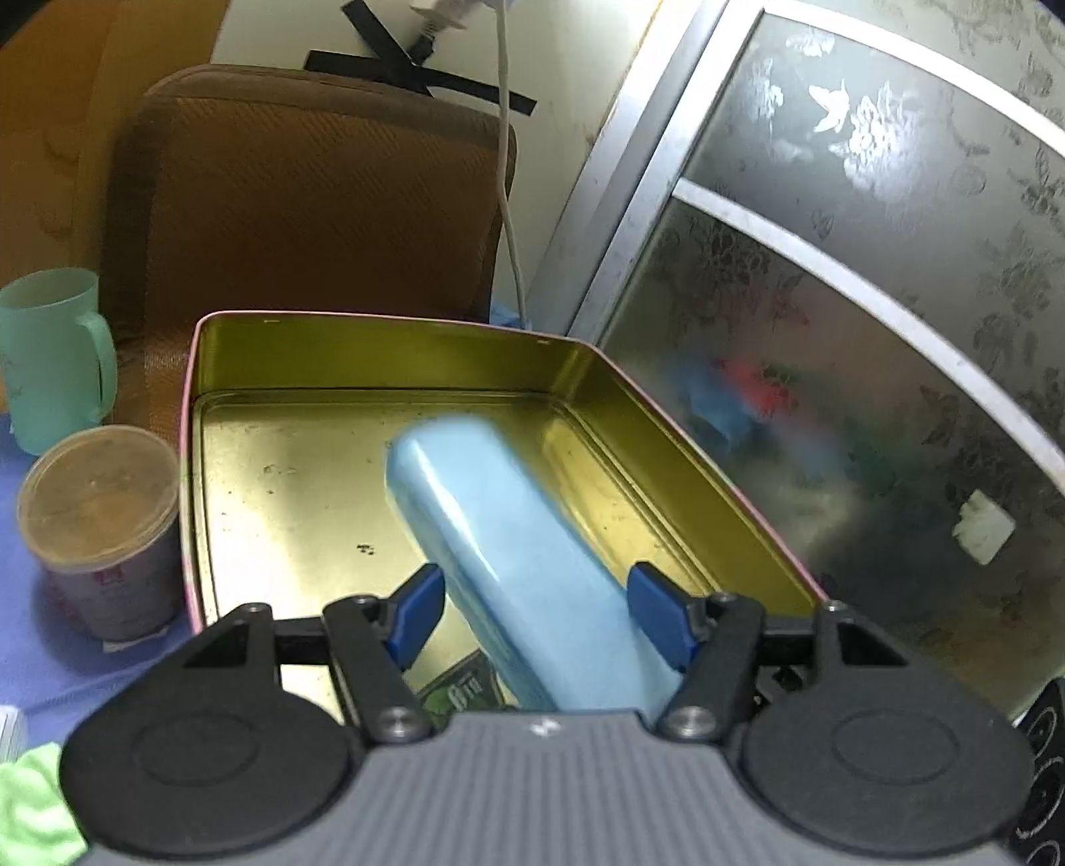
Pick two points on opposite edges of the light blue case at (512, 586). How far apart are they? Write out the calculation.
Real size ~ 4.2 cm
Edge pixels: (465, 617), (583, 540)
Size in the image = sqrt((583 - 465)**2 + (617 - 540)**2) = 141 px
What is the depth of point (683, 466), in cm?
34.8
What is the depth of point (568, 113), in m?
0.437
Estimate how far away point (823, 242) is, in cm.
39.6
